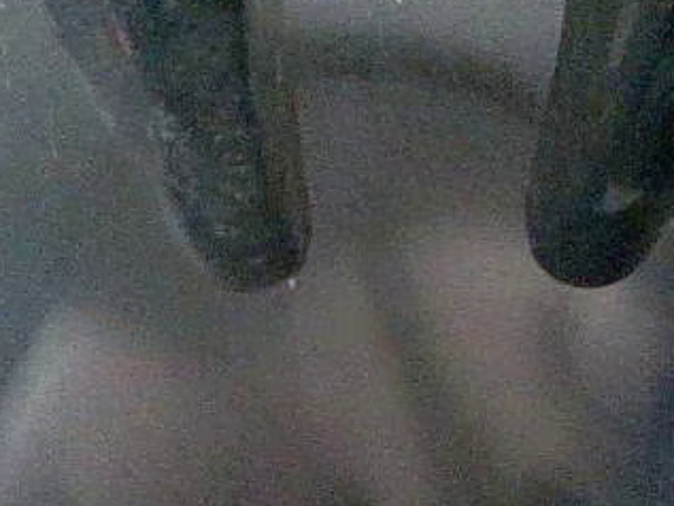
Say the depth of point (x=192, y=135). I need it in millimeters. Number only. 69
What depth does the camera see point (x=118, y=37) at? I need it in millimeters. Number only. 63
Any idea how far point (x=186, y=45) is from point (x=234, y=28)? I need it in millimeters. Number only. 4
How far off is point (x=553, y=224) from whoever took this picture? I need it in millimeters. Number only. 92
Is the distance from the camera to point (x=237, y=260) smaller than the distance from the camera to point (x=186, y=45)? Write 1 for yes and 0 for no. 0
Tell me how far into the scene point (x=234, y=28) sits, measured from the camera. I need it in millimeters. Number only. 62
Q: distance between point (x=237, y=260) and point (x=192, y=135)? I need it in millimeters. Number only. 22
